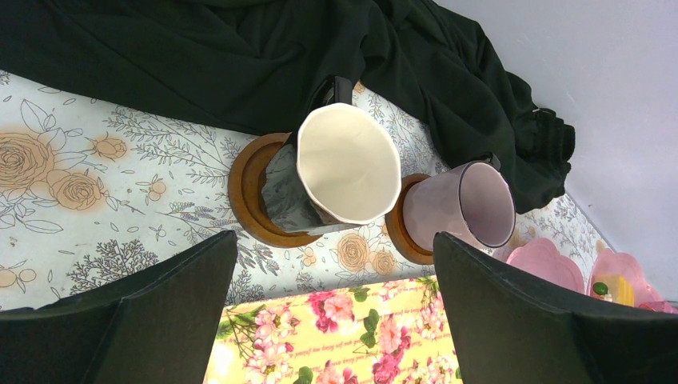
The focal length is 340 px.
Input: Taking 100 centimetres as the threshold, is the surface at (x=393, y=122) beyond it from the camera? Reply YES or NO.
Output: NO
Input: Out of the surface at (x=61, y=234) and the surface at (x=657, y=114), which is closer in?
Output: The surface at (x=61, y=234) is nearer the lens.
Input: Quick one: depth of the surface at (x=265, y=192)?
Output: I'd say 27.9 centimetres.
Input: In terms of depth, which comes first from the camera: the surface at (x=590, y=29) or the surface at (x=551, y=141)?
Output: The surface at (x=590, y=29) is closer.
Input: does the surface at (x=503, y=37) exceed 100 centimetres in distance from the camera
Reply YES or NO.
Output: NO
